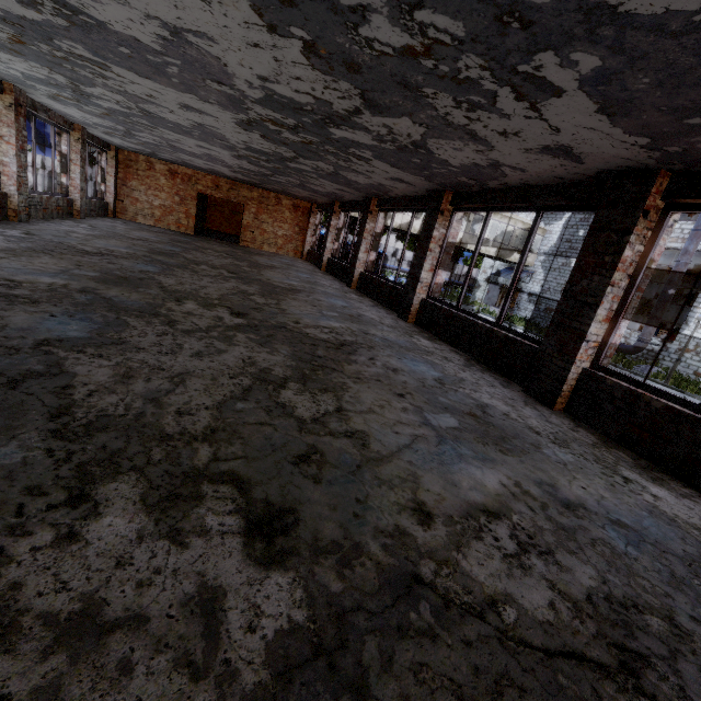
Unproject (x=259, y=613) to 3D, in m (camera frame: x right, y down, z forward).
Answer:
(-0.38, 1.11, 1.47)

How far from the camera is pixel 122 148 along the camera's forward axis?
653 inches

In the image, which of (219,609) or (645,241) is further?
(645,241)

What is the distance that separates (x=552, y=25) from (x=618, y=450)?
4.22 m

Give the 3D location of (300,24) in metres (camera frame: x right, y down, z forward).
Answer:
(-0.43, -2.83, 3.04)

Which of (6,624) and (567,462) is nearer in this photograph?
(6,624)

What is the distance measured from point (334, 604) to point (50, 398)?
2422 mm

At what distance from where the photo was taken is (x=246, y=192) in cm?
1923

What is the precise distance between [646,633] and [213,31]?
5792mm

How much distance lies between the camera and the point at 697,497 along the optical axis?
3.47 metres

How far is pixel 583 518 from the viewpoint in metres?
2.68

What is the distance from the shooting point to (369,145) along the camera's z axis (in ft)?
19.9

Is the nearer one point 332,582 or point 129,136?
point 332,582

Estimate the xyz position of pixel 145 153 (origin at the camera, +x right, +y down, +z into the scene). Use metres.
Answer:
(-9.65, -9.24, 16.47)

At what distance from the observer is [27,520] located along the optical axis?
1.62 meters

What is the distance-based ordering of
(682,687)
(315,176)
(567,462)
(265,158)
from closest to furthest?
(682,687) < (567,462) < (265,158) < (315,176)

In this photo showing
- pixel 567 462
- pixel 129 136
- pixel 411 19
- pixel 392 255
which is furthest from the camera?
pixel 392 255

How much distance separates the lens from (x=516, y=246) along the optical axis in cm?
3130

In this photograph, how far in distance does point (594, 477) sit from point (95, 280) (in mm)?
7302

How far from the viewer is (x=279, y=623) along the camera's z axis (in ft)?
4.78

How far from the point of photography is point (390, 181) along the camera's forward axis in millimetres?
8664

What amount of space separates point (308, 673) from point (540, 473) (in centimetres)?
265

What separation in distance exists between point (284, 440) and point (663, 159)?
4975 mm
